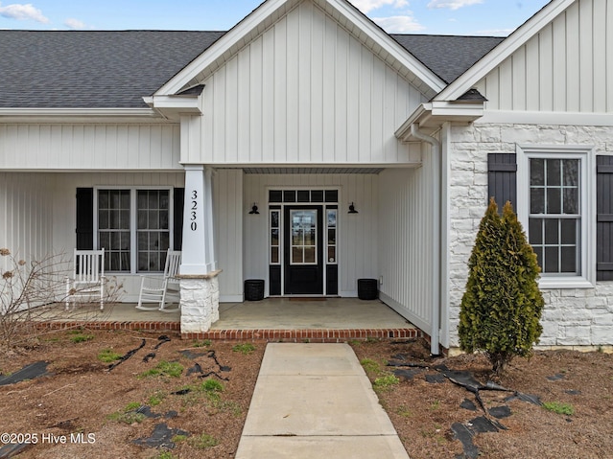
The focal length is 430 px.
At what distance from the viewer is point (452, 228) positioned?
527cm

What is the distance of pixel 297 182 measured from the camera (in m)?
9.12

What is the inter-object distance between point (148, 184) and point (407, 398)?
628 cm

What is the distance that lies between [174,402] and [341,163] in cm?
365

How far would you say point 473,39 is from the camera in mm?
9590

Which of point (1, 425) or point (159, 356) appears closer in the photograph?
point (1, 425)

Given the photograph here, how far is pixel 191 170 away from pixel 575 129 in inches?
198

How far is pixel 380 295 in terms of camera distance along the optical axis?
871 centimetres

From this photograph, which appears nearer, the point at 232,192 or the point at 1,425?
the point at 1,425

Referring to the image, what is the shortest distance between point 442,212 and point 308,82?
2.52 m

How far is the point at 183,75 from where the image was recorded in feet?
18.7

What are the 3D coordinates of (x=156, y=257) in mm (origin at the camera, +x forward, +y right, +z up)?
(8325, -2868, -533)

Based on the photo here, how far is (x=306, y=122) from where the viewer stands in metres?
5.96

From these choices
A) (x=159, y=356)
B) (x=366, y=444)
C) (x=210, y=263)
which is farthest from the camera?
(x=210, y=263)

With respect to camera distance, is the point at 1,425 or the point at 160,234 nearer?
the point at 1,425

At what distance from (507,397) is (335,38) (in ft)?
15.9

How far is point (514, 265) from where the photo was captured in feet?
14.2

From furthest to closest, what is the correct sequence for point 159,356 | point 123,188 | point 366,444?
point 123,188, point 159,356, point 366,444

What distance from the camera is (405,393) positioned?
13.6 ft

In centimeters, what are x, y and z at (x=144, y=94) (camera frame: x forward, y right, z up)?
(682, -255, 212)

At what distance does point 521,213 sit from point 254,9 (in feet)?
14.0

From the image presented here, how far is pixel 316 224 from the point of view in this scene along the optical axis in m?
9.25

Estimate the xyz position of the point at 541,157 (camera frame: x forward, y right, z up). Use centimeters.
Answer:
(541, 292, 89)
